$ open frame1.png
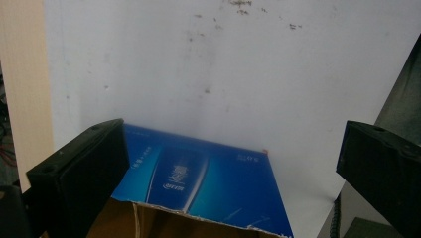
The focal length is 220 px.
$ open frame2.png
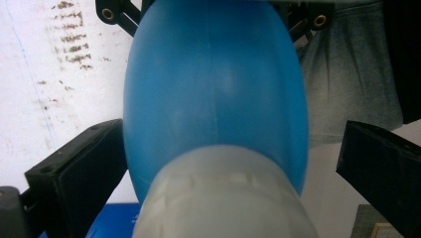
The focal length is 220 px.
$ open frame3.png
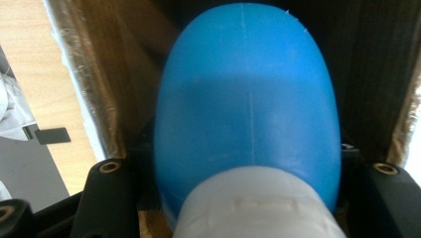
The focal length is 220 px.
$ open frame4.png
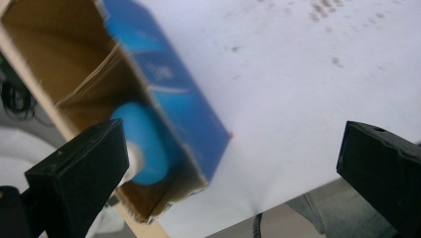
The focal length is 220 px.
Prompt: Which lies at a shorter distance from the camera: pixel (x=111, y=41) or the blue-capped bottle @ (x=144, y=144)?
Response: For pixel (x=111, y=41) versus the blue-capped bottle @ (x=144, y=144), closer to the camera is the blue-capped bottle @ (x=144, y=144).

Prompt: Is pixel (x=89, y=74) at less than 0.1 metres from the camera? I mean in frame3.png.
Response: yep

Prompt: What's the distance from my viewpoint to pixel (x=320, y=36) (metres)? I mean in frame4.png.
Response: The distance between the lens and pixel (x=320, y=36) is 0.299 metres.

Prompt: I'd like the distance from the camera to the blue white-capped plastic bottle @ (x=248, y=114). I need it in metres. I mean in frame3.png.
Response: The blue white-capped plastic bottle @ (x=248, y=114) sits 0.064 metres from the camera.

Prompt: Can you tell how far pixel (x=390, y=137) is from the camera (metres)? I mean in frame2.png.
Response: Relative to the camera, pixel (x=390, y=137) sits at a depth of 0.072 metres.

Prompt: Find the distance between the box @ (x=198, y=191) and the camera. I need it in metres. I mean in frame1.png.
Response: Along the camera's viewing axis, the box @ (x=198, y=191) is 0.230 metres out.

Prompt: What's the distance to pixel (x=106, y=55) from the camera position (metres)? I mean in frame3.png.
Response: The estimated depth of pixel (x=106, y=55) from the camera is 0.072 metres.

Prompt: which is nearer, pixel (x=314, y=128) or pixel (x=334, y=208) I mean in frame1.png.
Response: Between pixel (x=314, y=128) and pixel (x=334, y=208), the one more in the foreground is pixel (x=314, y=128).

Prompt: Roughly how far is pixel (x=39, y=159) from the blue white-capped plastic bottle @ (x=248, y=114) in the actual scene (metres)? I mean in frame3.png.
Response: Measured point to point, pixel (x=39, y=159) and the blue white-capped plastic bottle @ (x=248, y=114) are 1.355 metres apart.

